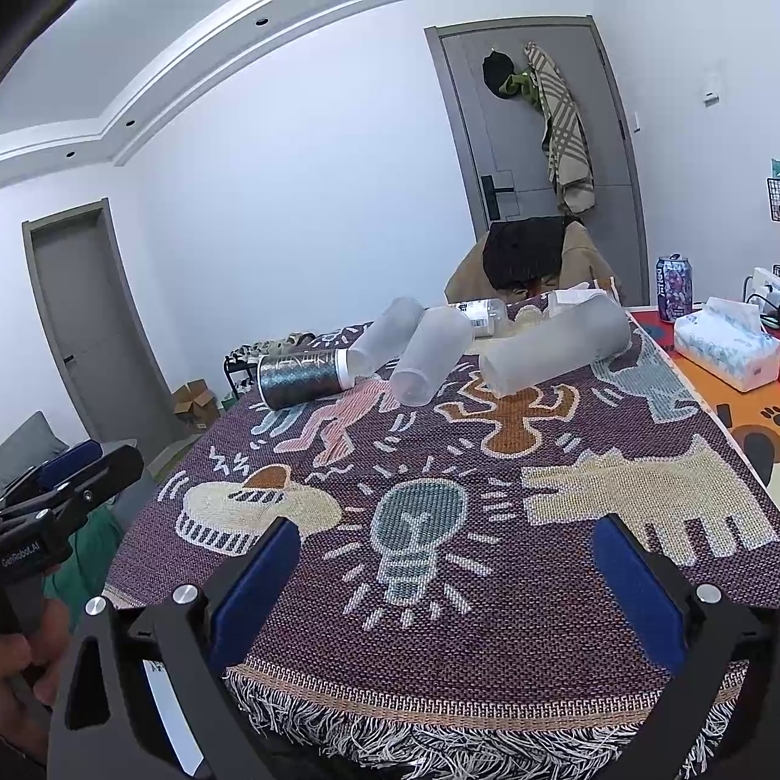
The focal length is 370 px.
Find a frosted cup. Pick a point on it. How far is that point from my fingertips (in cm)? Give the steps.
Where the fingertips would meet: at (446, 512), depth: about 12.9 cm
Frosted cup: at (442, 336), depth: about 48.8 cm
Ahead = object depth - fingertip depth = 48.8 - 12.9 = 35.9 cm
Right of the fingertips: about -0.3 cm
Down from the fingertips: about -13.5 cm
Total distance = sqrt(ahead^2 + right^2 + down^2) = sqrt(35.9^2 + (-0.3)^2 + (-13.5)^2) = 38.4 cm
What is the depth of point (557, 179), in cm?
141.3
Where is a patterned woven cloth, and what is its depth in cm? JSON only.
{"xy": [445, 629], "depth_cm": 19.9}
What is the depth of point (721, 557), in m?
0.180
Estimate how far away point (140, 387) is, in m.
2.095
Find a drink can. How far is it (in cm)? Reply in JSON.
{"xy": [675, 293], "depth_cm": 50.1}
